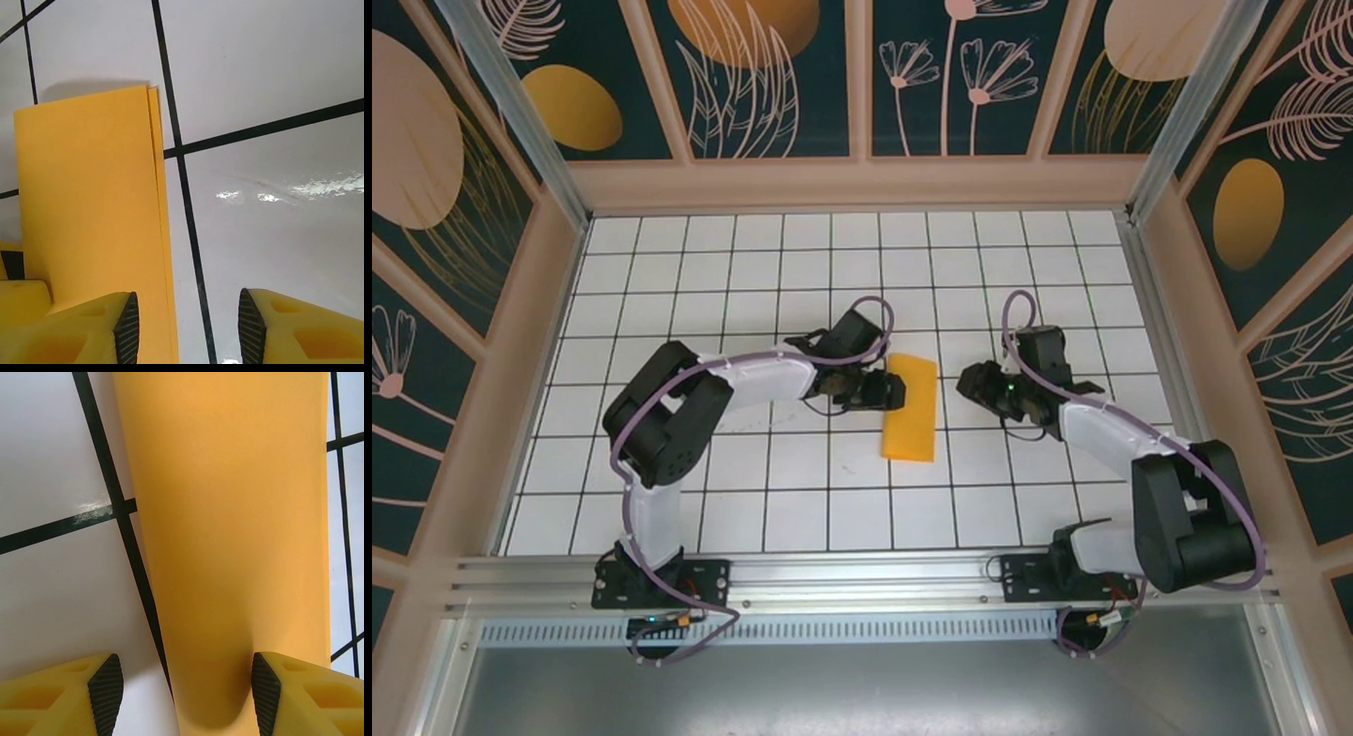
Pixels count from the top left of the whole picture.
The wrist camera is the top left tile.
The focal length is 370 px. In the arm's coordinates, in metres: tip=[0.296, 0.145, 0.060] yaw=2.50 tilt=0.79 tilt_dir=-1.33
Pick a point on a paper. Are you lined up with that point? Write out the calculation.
Paper: pixel (92, 197)
Where the gripper would land, going straight down: (274, 267)
Error right in the picture: about -0.088 m
Error up in the picture: about 0.023 m
Picture right, in the arm's axes = (cos(yaw), sin(yaw)) = (cos(2.50), sin(2.50)) = (-0.801, 0.598)
Picture up, in the arm's axes = (-sin(yaw), cos(yaw)) = (-0.598, -0.801)
Move = error right * picture right + error up * picture up = -0.088 * (-0.801, 0.598) + 0.023 * (-0.598, -0.801) = (0.057, -0.071) m
New position = tip + move = (0.296, 0.145) + (0.057, -0.071) = (0.353, 0.074) m
Length of the move = sqrt(0.057^2 + (-0.071)^2) = 0.091 m
Lined up (within 0.02 m)? 0.091 >= 0.02, so no
